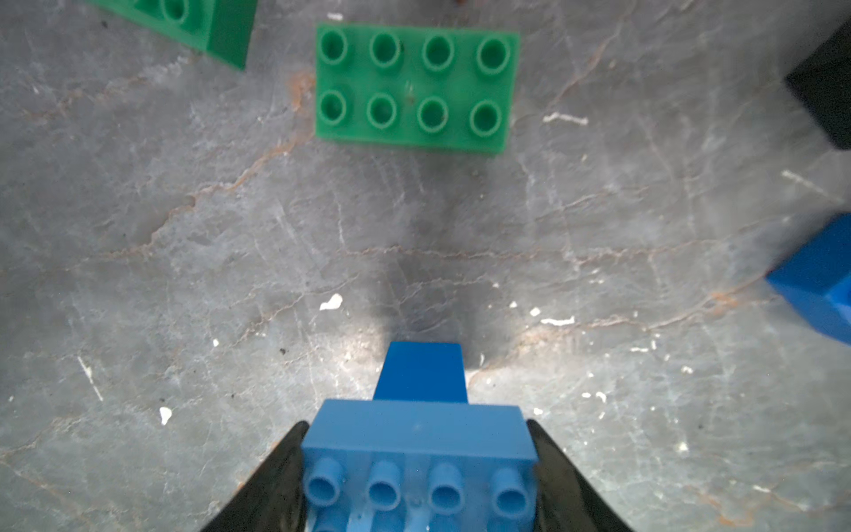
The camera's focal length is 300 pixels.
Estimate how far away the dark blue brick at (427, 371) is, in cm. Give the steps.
True span ~ 3.2 cm
Edges: (381, 370), (464, 373)
Apparent span = sqrt((464 - 381)**2 + (373 - 370)**2) = 83 px
Depth = focal length * true span / apparent span = 300 * 3.2 / 83 = 11.6 cm
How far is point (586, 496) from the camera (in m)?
0.065
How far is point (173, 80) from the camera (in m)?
0.121
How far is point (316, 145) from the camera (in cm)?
12.0
